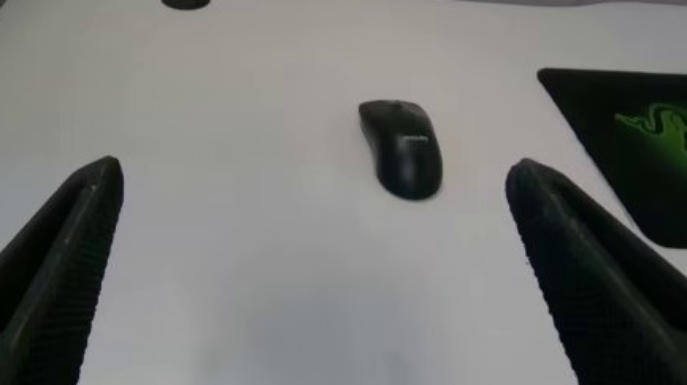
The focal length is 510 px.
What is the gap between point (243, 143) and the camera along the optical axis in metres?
0.439

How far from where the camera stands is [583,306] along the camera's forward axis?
9.9cm

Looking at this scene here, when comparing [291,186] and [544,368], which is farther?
[291,186]

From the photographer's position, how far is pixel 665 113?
58.3 centimetres

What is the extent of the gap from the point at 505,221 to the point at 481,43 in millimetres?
286

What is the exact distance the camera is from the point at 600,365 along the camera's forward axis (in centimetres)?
9.5

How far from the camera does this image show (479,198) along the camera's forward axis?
0.442m

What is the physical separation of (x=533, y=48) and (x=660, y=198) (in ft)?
0.801

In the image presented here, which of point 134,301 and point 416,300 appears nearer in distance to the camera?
point 134,301

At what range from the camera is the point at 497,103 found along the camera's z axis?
1.798 feet

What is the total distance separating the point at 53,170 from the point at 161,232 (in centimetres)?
11.1

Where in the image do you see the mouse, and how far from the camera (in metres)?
(402, 148), 0.424 metres

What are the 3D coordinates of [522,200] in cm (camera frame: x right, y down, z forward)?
(3.9, 0.2, 12.1)

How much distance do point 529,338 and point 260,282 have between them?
0.593 ft

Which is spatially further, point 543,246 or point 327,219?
point 327,219

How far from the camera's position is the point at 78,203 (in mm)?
94

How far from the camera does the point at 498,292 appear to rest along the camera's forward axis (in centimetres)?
37.8

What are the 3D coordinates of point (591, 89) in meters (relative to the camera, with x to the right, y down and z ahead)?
(0.265, -0.112, 0.594)
